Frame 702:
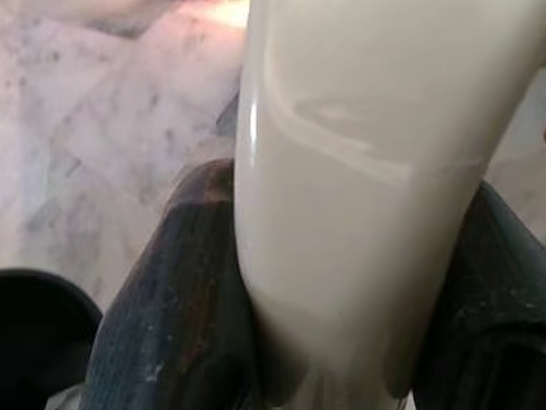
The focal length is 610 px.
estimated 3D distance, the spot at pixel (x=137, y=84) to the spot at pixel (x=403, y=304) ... 123.0 cm
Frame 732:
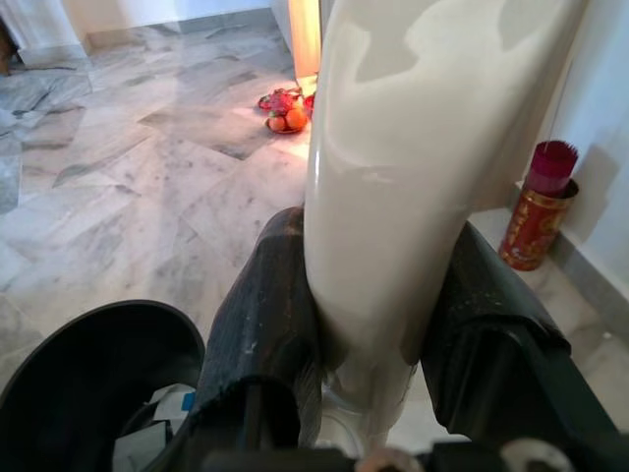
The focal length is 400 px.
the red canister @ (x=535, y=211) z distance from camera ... 86.4 cm
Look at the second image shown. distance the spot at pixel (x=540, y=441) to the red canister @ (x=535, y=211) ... 90.1 cm
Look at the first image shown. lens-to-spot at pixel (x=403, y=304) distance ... 6.3 cm
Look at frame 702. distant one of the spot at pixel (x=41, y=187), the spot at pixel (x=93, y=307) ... The spot at pixel (x=41, y=187)
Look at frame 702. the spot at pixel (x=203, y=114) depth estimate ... 114.5 cm
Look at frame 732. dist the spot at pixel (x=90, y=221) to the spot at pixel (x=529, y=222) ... 120.5 cm
